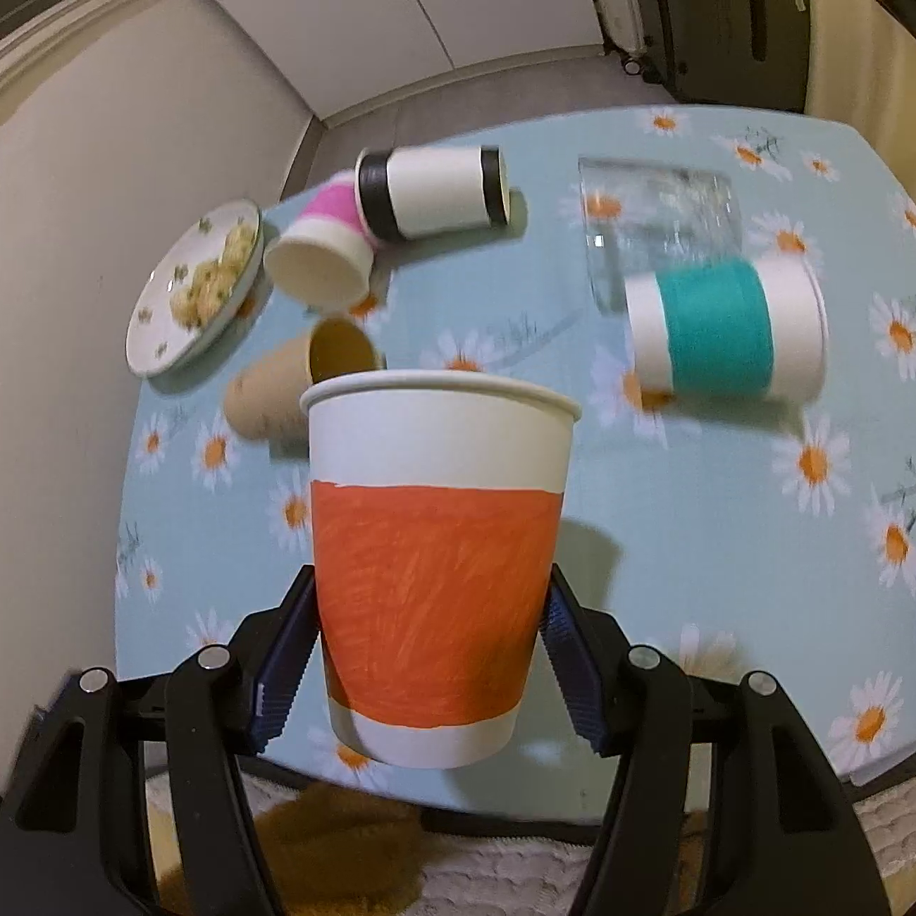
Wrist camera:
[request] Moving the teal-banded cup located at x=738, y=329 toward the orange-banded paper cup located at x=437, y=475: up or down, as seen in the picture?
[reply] down
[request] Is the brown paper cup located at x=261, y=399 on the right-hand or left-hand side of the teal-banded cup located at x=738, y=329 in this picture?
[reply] left
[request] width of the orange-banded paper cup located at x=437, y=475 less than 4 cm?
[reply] No
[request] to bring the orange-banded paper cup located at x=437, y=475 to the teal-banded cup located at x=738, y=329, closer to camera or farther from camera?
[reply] farther
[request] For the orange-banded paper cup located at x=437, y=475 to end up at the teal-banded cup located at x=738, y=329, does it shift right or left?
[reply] right
